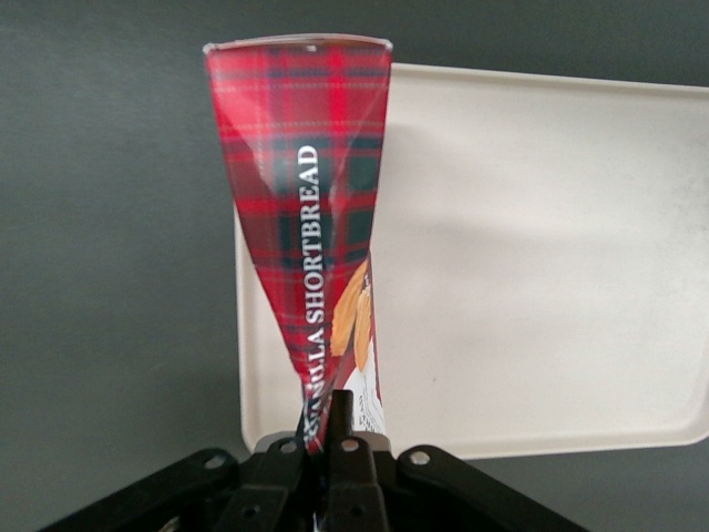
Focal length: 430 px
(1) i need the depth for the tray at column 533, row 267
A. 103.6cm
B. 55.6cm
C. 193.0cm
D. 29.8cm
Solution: D
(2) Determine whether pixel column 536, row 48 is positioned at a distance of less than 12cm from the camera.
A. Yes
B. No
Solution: B
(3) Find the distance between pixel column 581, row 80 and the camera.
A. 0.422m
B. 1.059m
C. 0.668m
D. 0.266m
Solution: D
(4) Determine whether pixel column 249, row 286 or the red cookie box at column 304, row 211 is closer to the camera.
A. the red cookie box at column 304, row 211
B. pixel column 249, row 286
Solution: A
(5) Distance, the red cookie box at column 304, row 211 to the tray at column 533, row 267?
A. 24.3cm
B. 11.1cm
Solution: A
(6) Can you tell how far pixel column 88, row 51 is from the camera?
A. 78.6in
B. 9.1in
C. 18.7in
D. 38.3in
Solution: B
